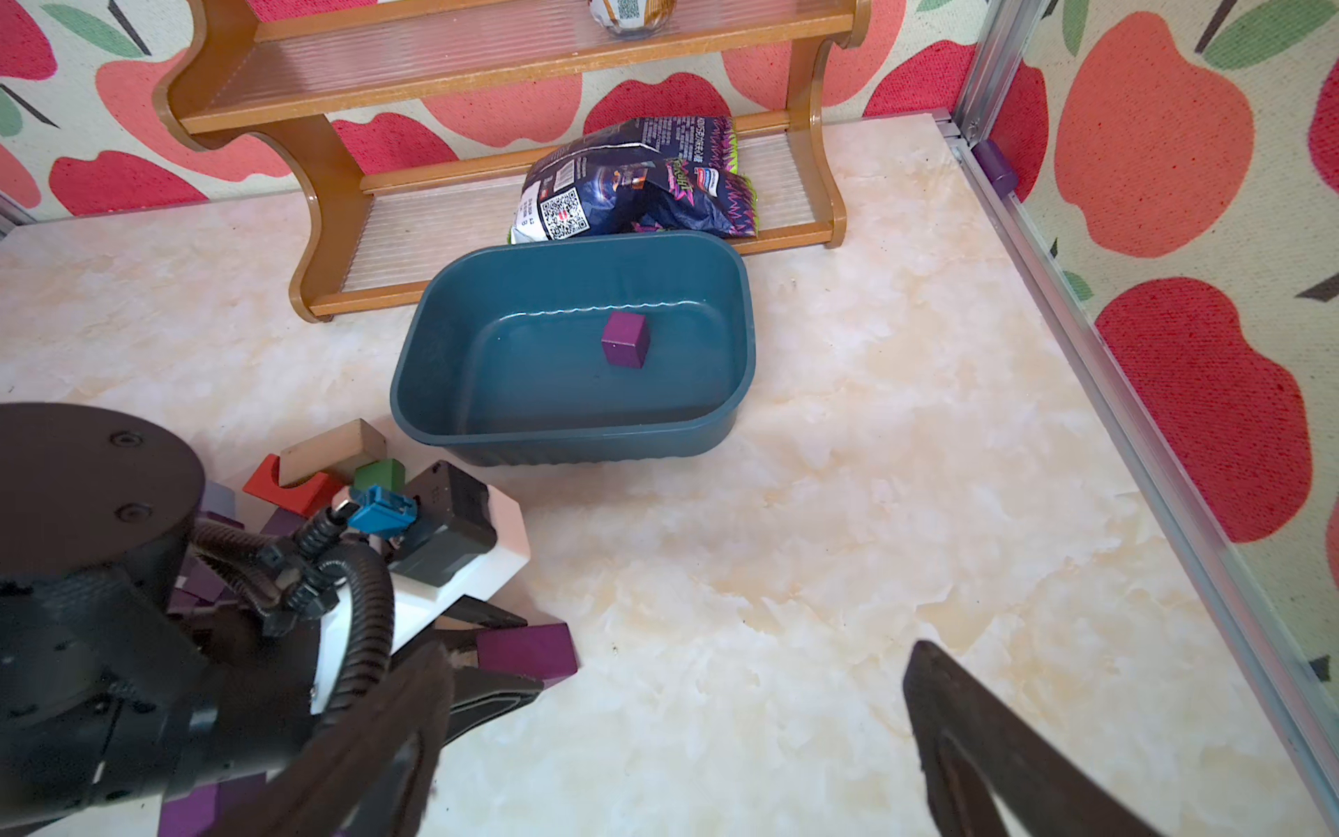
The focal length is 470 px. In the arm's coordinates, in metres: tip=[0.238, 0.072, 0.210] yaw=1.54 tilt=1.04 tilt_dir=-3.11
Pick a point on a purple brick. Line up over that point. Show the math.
Purple brick: at (625, 341)
Going straight down, the gripper lands at: (711, 707)
Offset right in the image ≈ -0.057 m
Offset up in the image ≈ 0.223 m
Image right, in the arm's axes = (cos(yaw), sin(yaw)) = (cos(1.54), sin(1.54)) = (0.031, 1.000)
Image up, in the arm's axes = (-sin(yaw), cos(yaw)) = (-1.000, 0.031)
Move = offset right * image right + offset up * image up = -0.057 * (0.031, 1.000) + 0.223 * (-1.000, 0.031) = (-0.225, -0.050) m
Goal = tip + move = (0.238, 0.072) + (-0.225, -0.050) = (0.013, 0.022) m
Distance to move = sqrt((-0.225)^2 + (-0.050)^2) = 0.230 m
Lined up to begin with (within 0.02 m)? 0.230 >= 0.02, so no
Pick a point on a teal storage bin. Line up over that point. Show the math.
Teal storage bin: at (509, 390)
Going straight down, the gripper lands at: (711, 707)
Offset right in the image ≈ -0.157 m
Offset up in the image ≈ 0.205 m
Image right, in the arm's axes = (cos(yaw), sin(yaw)) = (cos(1.54), sin(1.54)) = (0.031, 1.000)
Image up, in the arm's axes = (-sin(yaw), cos(yaw)) = (-1.000, 0.031)
Move = offset right * image right + offset up * image up = -0.157 * (0.031, 1.000) + 0.205 * (-1.000, 0.031) = (-0.210, -0.151) m
Goal = tip + move = (0.238, 0.072) + (-0.210, -0.151) = (0.028, -0.079) m
Distance to move = sqrt((-0.210)^2 + (-0.151)^2) = 0.259 m
Lined up to begin with (within 0.02 m)? 0.259 >= 0.02, so no
